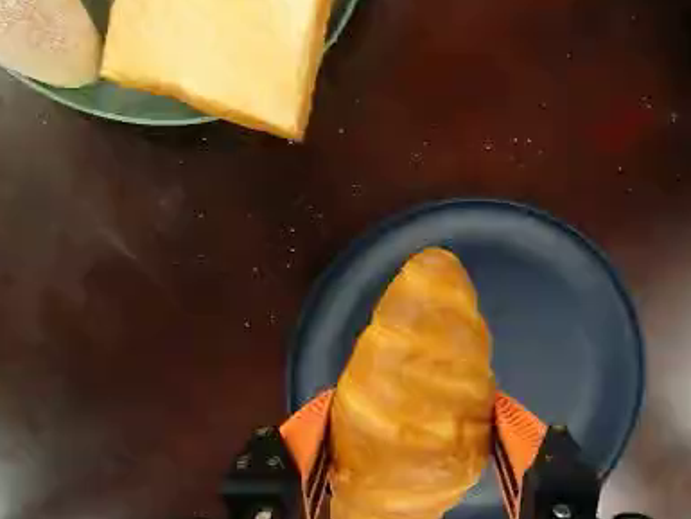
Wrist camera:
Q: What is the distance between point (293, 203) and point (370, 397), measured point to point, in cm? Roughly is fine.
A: Roughly 18 cm.
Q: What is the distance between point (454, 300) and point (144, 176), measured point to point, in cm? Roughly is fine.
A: Roughly 23 cm.
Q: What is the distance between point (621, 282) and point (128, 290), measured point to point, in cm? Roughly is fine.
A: Roughly 34 cm.
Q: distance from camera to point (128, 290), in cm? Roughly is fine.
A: Approximately 31 cm.
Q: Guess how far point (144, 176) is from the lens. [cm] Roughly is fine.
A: 31 cm, roughly.
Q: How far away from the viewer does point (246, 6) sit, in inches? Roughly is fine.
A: Depth: 10 in.
